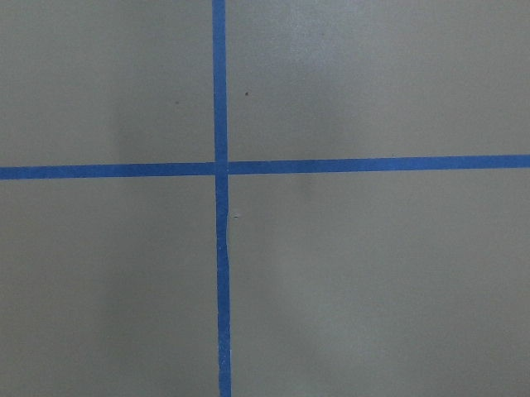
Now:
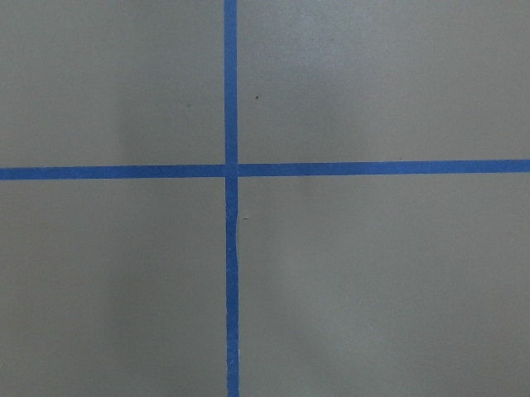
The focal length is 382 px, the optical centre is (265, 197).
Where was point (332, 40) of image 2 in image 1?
[323, 34]
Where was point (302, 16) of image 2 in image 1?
[292, 11]
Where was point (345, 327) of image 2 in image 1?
[338, 325]
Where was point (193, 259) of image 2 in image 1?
[183, 258]
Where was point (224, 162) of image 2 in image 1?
[213, 160]
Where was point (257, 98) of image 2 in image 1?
[247, 94]
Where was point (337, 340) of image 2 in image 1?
[330, 339]
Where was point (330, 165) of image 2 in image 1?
[322, 162]
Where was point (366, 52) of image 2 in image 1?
[357, 47]
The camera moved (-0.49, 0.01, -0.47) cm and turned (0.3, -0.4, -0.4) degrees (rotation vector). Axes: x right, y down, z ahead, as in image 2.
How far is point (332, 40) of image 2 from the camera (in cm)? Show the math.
Match in image 1: (323, 34)
Lens distortion: small
Corrected for the turn = (323, 34) rotated by (-0.3, 0.4, 0.4) degrees = (327, 37)
Disparity in x = 327 - 332 = -5 px, too small to triangulate
Estimated depth ≈ 30.7 cm
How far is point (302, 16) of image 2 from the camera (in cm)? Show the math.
Match in image 1: (292, 11)
Lens distortion: small
Corrected for the turn = (292, 11) rotated by (-0.3, 0.4, 0.4) degrees = (296, 14)
Disparity in x = 296 - 302 = -6 px, too small to triangulate
Estimated depth ≈ 30.6 cm
